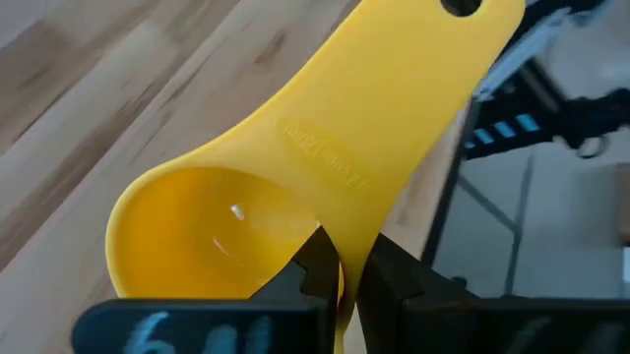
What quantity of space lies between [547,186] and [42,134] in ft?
9.16

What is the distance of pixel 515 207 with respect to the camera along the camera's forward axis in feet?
6.64

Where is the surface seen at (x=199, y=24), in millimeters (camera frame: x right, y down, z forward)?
(-106, -140, 284)

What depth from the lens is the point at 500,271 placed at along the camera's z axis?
1821mm

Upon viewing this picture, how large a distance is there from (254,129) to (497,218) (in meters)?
2.14

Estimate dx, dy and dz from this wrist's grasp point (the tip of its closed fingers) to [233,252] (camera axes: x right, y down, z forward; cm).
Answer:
(-4.3, 0.9, 1.5)

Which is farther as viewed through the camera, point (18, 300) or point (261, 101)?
point (261, 101)

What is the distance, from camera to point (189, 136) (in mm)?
264

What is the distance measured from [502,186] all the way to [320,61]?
2.25 meters

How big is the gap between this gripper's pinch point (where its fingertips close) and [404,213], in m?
0.28

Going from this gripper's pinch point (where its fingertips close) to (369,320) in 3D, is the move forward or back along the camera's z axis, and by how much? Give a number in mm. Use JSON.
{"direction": "back", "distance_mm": 31}

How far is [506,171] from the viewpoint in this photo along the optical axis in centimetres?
204.8

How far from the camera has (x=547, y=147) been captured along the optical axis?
2.41 meters

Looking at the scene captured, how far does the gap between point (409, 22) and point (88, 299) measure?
25.3 centimetres

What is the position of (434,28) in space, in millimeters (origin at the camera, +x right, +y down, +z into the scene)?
(26, -33, 70)

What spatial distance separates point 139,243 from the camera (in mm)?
100

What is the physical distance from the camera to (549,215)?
2232mm

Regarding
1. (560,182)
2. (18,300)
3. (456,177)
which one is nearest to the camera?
(18,300)

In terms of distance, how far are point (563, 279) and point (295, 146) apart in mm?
2786

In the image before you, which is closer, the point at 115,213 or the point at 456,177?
the point at 115,213

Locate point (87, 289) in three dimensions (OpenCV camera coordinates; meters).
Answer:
(-0.155, 0.074, 0.213)

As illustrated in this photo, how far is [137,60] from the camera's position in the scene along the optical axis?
25.3cm

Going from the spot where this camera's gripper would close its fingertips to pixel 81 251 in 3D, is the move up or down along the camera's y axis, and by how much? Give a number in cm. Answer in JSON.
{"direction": "down", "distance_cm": 3.0}

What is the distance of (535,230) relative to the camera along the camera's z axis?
2.10m

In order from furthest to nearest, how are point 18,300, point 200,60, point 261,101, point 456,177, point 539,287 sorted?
1. point 539,287
2. point 456,177
3. point 261,101
4. point 200,60
5. point 18,300

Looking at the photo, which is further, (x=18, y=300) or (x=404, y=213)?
(x=404, y=213)

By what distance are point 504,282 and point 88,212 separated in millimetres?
2110
